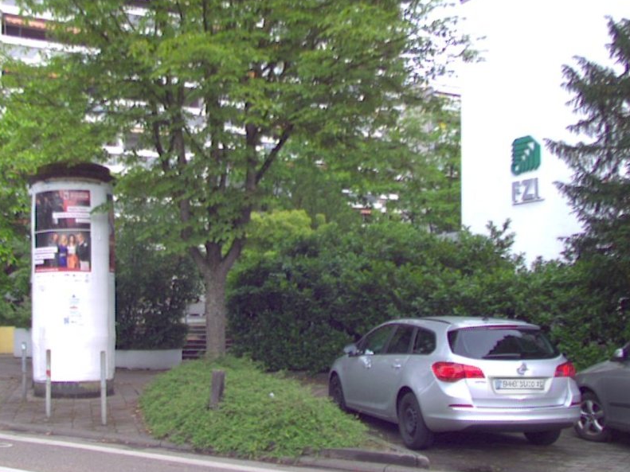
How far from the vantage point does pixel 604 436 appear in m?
9.78

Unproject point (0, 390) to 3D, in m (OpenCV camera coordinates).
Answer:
(-7.04, 3.34, 16.84)

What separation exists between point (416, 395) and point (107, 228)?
24.5ft

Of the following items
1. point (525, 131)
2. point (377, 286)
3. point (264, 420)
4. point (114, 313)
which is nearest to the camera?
point (264, 420)

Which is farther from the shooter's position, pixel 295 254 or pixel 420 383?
pixel 295 254

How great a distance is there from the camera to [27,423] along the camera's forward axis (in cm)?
1133

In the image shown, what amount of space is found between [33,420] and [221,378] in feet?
9.77

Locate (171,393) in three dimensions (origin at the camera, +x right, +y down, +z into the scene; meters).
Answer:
(-2.08, 2.23, 11.29)

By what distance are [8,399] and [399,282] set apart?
8.00m

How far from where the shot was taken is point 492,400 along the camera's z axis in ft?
28.0

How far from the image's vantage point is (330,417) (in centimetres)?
907

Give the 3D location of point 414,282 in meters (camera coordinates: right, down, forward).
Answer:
(1.91, 0.92, 16.15)

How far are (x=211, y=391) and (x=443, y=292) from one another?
5.89m

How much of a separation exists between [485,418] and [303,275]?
979cm

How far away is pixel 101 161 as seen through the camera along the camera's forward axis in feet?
52.5

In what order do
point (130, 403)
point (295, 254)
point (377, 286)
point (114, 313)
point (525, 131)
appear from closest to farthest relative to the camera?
1. point (130, 403)
2. point (114, 313)
3. point (377, 286)
4. point (295, 254)
5. point (525, 131)

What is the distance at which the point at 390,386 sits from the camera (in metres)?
9.65

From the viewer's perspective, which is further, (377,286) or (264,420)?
(377,286)

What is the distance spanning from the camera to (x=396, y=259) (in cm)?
1949

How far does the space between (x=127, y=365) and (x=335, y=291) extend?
622 cm

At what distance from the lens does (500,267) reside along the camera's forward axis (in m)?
18.3

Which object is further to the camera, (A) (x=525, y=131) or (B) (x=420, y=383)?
(A) (x=525, y=131)

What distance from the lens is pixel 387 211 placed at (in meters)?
56.5
